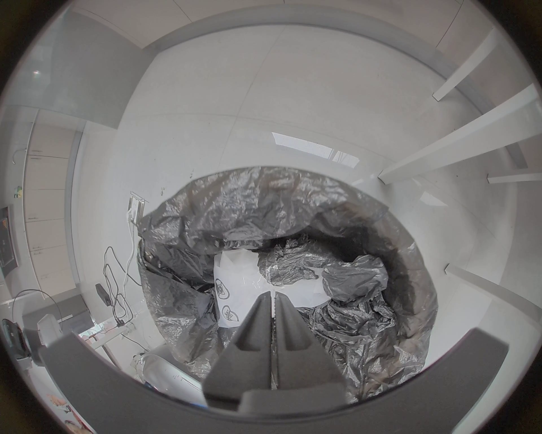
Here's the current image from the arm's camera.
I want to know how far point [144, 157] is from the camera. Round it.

41 cm

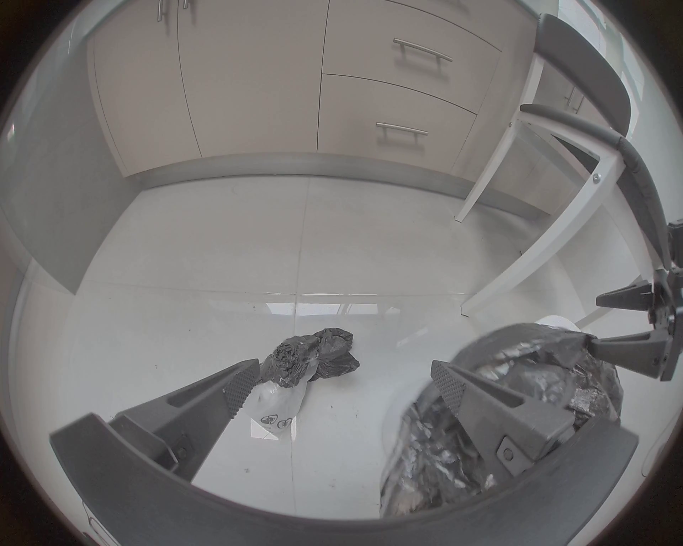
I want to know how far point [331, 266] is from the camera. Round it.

41 cm

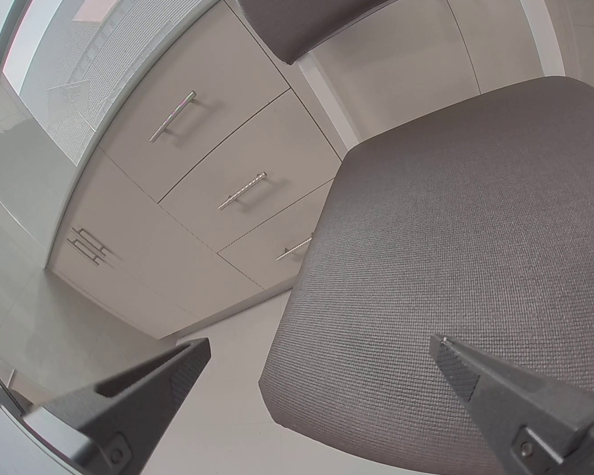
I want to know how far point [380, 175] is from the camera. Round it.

24 cm

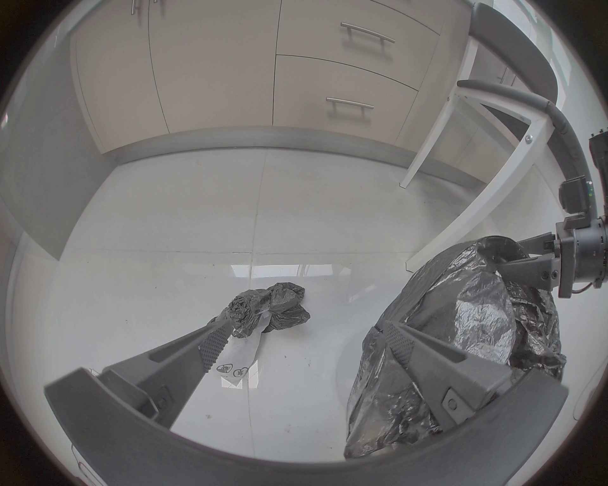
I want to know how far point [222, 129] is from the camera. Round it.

47 cm

